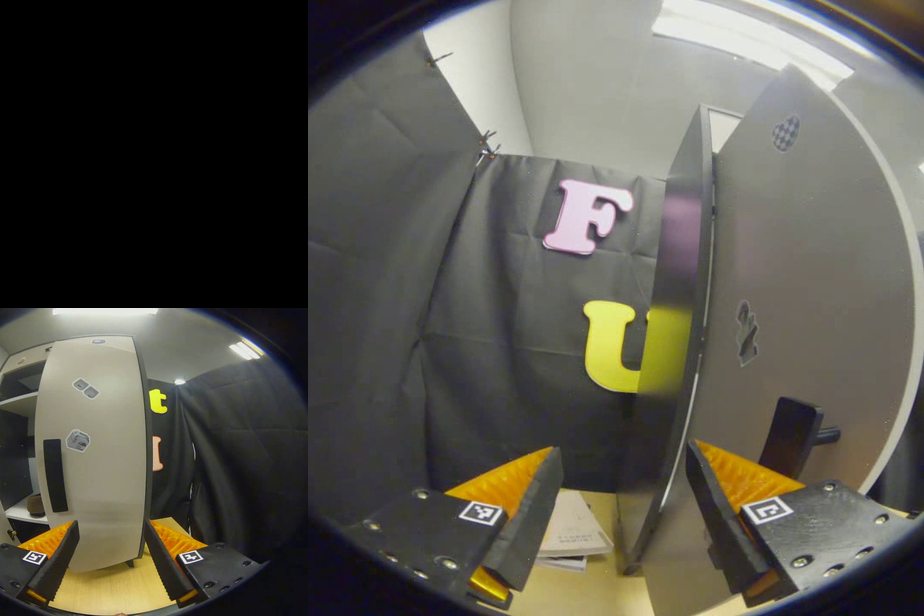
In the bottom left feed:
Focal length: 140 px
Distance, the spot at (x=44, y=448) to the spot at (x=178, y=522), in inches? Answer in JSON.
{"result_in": 48.0}

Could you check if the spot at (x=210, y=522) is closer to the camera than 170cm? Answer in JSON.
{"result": true}

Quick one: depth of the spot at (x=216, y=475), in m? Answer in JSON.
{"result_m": 0.925}

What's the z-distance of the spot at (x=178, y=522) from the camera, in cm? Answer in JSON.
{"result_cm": 111.9}

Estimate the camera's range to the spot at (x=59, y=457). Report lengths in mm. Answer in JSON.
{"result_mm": 192}

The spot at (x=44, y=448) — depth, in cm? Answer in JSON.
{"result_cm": 17.5}

